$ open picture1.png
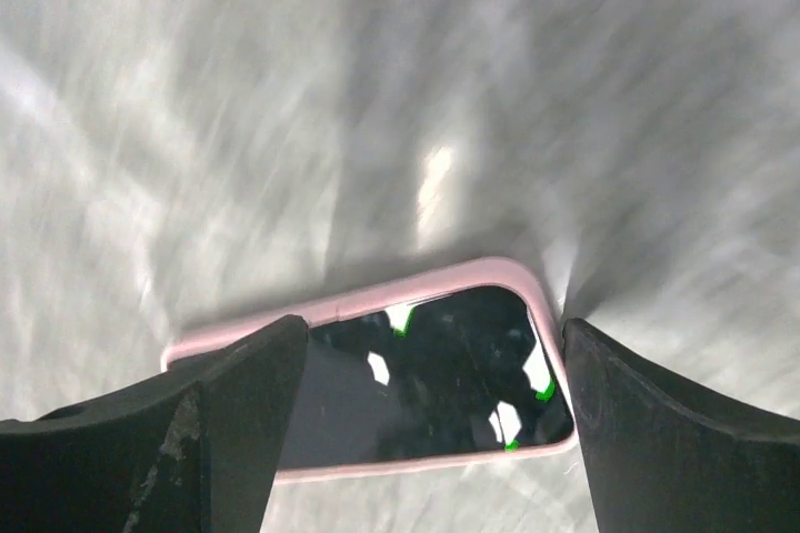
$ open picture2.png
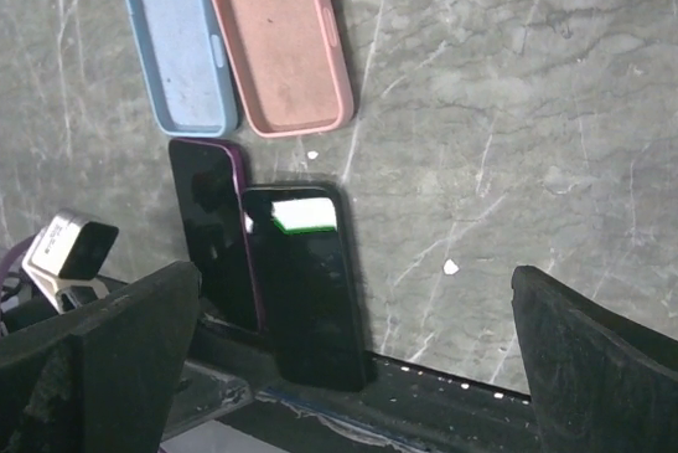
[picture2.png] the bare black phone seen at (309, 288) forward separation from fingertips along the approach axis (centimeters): 10.4
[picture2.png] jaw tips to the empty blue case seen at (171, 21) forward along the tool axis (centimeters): 23.4
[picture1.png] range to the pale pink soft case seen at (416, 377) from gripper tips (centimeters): 3.0
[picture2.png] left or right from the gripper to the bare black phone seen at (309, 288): left
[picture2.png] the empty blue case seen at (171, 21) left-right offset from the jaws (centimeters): left by 12.7
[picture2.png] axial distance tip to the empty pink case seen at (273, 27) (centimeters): 19.4
